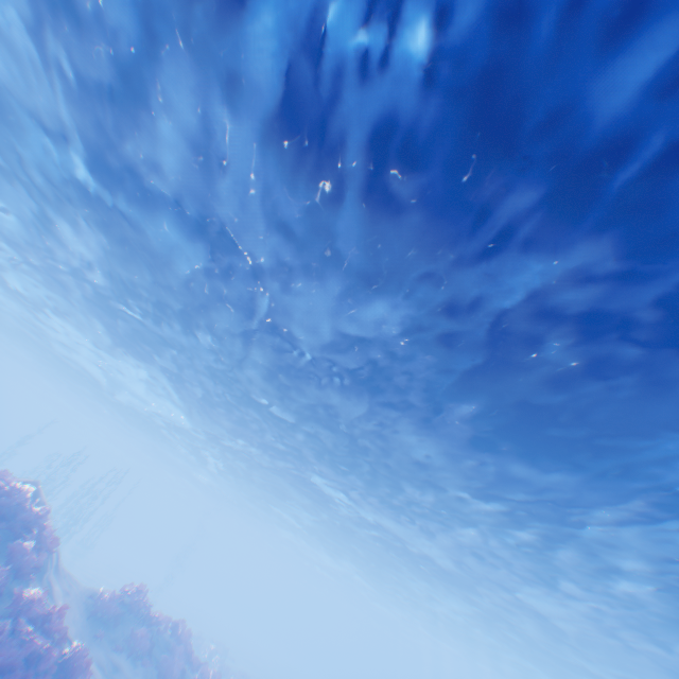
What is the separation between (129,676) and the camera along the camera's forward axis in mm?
13391

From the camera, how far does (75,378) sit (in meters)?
39.0

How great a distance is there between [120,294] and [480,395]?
1747 centimetres

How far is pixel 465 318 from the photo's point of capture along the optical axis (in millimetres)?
8695

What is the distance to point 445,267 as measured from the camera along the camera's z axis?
7965 millimetres

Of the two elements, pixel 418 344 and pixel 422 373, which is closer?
pixel 418 344

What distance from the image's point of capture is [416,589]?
33.8m

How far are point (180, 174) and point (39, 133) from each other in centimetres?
611

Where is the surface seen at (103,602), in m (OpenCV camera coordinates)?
(-10.10, 11.23, 14.52)

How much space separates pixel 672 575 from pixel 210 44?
70.2 feet

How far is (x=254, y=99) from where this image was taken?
727 centimetres

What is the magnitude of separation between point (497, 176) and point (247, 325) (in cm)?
1032

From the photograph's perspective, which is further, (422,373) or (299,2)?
(422,373)

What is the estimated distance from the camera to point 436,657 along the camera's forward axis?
7075 centimetres

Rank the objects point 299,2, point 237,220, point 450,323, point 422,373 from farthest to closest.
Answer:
point 422,373
point 237,220
point 450,323
point 299,2

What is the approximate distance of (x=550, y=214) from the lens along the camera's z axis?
6.25 meters

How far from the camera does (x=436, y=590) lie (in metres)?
30.3

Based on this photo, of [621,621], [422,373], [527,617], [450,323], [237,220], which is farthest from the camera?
[527,617]

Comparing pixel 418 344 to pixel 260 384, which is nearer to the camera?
pixel 418 344

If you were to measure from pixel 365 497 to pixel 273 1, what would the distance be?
74.2 ft

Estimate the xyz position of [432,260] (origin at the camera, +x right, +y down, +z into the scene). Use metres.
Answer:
(2.18, -1.86, 7.98)

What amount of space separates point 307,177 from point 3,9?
9005 mm

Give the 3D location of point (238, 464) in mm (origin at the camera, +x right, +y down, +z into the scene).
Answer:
(-9429, 11601, 31594)
